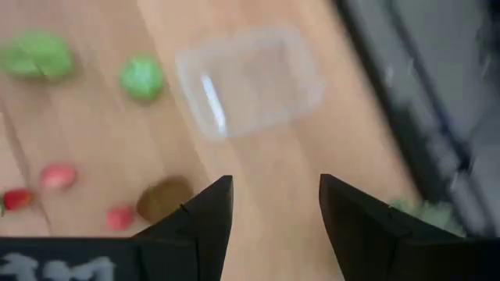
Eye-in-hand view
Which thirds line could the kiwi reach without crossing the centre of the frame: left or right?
Left.
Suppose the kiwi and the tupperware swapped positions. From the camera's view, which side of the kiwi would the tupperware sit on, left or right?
Left.
